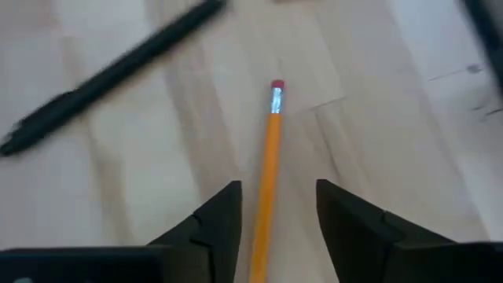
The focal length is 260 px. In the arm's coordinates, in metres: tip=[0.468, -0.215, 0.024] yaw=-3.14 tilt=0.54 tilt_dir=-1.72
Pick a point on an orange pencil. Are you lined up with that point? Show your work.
Orange pencil: pixel (267, 170)
Spot straight below the gripper: (269, 189)
Error right in the image ≈ -0.001 m
Error up in the image ≈ 0.010 m
Image right, in the arm's axes = (cos(yaw), sin(yaw)) = (cos(-3.14), sin(-3.14)) = (-1.000, -0.002)
Image up, in the arm's axes = (-sin(yaw), cos(yaw)) = (0.002, -1.000)
Move = error right × image right + error up × image up = -0.001 × (-1.000, -0.002) + 0.010 × (0.002, -1.000) = (0.001, -0.010) m
New position = tip + move = (0.468, -0.215) + (0.001, -0.010) = (0.469, -0.225) m
Distance to move = √(0.001² + (-0.010)²) = 0.010 m
Lined up (within 0.02 m)? 0.010 < 0.02, so yes
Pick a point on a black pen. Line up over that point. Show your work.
Black pen: pixel (110, 75)
Spot straight below the gripper: (269, 189)
Error right in the image ≈ -0.085 m
Error up in the image ≈ 0.060 m
Image right, in the arm's axes = (cos(yaw), sin(yaw)) = (cos(-3.14), sin(-3.14)) = (-1.000, -0.002)
Image up, in the arm's axes = (-sin(yaw), cos(yaw)) = (0.002, -1.000)
Move = error right × image right + error up × image up = -0.085 × (-1.000, -0.002) + 0.060 × (0.002, -1.000) = (0.085, -0.060) m
New position = tip + move = (0.468, -0.215) + (0.085, -0.060) = (0.553, -0.275) m
Distance to move = √(0.085² + (-0.060)²) = 0.104 m
Lined up before moving (within 0.02 m)? 0.104 ≥ 0.02, so no
